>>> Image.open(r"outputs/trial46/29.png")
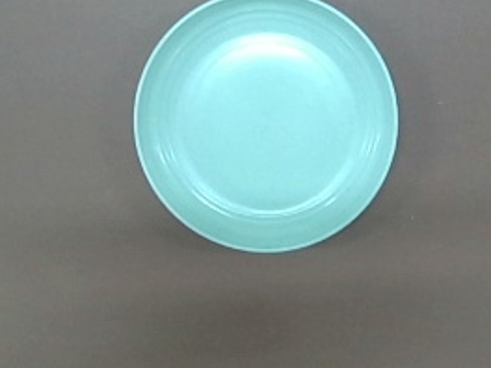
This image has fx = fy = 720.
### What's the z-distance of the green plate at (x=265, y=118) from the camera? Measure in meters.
~0.555m

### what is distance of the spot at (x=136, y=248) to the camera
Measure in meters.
~0.583m

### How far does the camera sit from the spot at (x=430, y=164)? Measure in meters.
~0.561m

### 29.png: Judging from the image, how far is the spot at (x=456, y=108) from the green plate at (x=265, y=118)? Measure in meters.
~0.149m

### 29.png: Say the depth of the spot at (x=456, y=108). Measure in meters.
~0.552m

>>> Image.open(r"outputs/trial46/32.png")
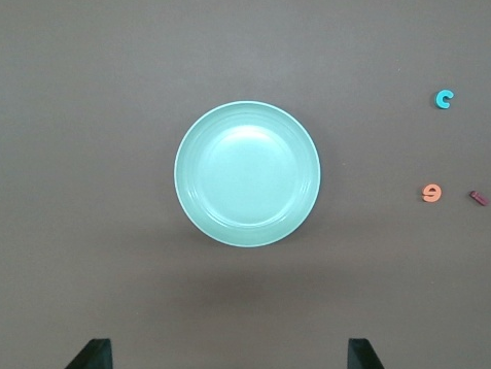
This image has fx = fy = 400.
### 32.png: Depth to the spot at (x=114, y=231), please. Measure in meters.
~0.577m

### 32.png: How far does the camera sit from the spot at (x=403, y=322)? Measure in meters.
~0.581m

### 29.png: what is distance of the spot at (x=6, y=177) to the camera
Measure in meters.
~0.579m

